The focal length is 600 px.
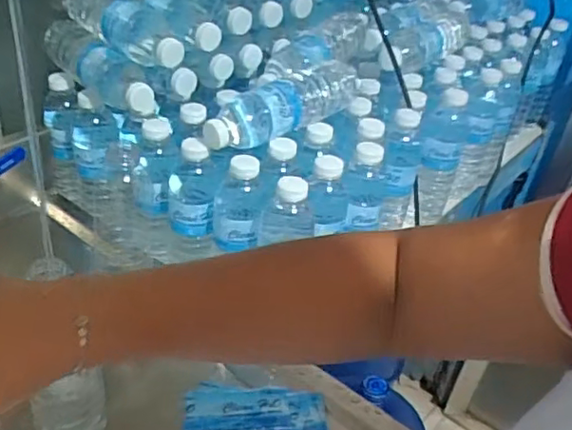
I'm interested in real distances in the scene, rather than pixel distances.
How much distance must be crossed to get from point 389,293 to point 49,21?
0.611 meters

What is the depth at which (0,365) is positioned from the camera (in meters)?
0.267

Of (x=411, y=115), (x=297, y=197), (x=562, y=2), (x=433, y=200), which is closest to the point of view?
(x=297, y=197)

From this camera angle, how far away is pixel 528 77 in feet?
3.823

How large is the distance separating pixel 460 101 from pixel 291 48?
0.246m

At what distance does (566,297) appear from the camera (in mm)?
292

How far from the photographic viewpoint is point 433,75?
0.916 metres

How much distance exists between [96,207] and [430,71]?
519mm

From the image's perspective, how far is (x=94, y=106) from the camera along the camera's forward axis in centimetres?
71.8

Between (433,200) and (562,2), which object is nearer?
(433,200)

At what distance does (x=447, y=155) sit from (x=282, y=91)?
0.319 m

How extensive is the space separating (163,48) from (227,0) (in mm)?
145

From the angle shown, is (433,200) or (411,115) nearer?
(411,115)

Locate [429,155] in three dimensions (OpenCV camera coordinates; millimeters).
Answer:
(198, -82, 871)

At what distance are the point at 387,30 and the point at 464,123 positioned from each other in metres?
0.174

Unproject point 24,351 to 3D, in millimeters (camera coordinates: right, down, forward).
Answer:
(-124, 65, 272)

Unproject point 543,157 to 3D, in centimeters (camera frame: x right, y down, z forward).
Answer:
(51.8, -11.4, 128.1)

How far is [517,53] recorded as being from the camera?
1.073 metres

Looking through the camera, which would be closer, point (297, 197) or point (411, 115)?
point (297, 197)

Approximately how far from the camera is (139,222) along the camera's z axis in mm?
747

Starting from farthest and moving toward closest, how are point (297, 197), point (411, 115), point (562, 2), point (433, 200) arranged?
point (562, 2)
point (433, 200)
point (411, 115)
point (297, 197)

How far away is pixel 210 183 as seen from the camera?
2.339 ft

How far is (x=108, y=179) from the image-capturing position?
0.757 meters
